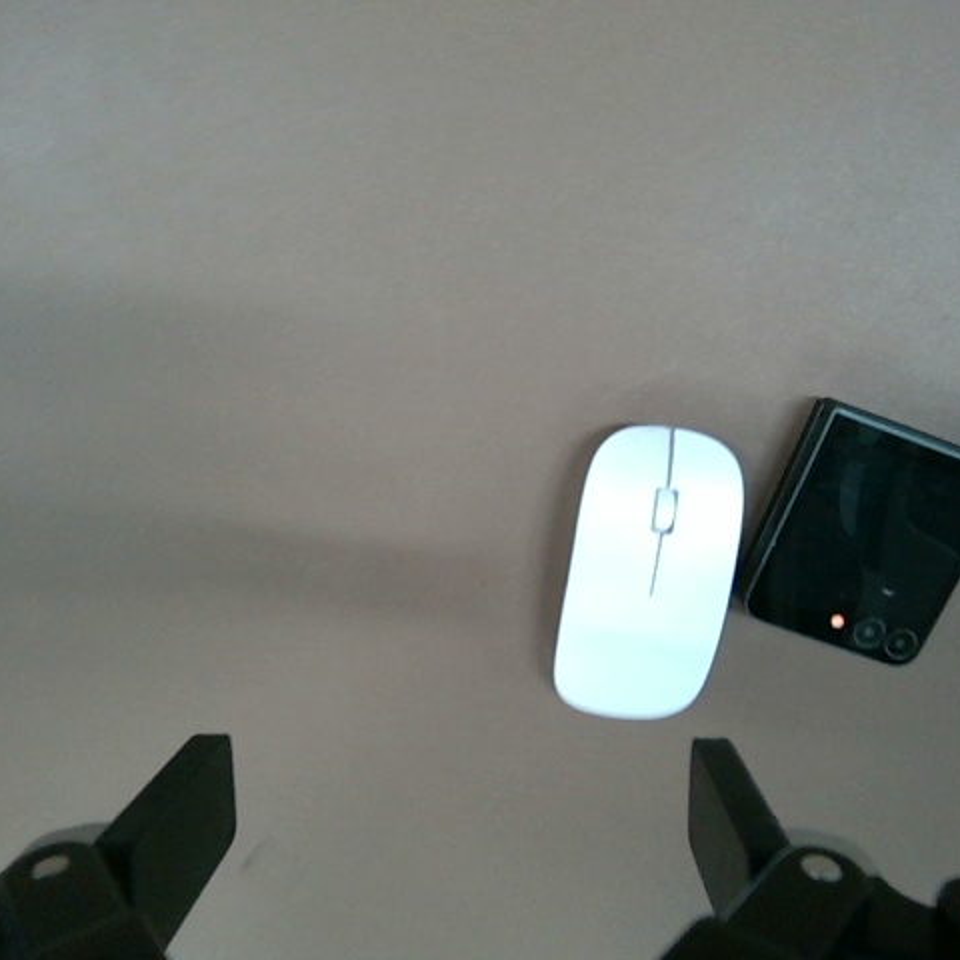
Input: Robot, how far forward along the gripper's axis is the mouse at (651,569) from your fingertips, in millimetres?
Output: 105
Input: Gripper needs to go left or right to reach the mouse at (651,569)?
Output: right
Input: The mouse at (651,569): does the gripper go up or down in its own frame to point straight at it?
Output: up
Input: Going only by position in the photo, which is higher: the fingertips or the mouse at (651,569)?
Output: the mouse at (651,569)
